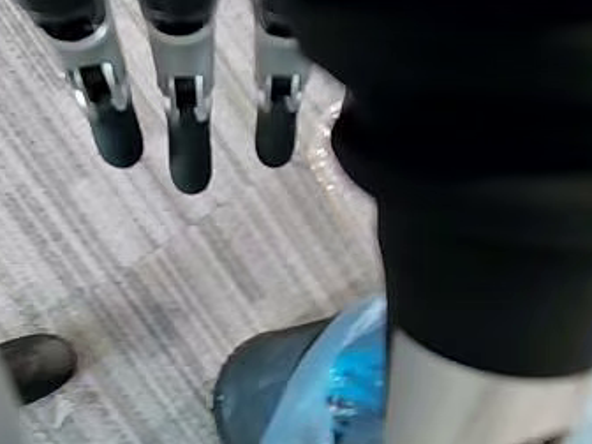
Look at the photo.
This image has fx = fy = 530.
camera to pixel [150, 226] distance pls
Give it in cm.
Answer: The depth is 58.3 cm.
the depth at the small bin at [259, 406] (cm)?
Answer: 48.1 cm or so.
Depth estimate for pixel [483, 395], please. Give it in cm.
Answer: Estimated at 6.1 cm.
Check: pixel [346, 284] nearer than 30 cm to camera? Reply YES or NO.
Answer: NO
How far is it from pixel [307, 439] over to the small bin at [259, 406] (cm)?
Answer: About 16.9 cm, straight-line.
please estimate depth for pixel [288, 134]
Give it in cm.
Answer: I'd say 17.5 cm.
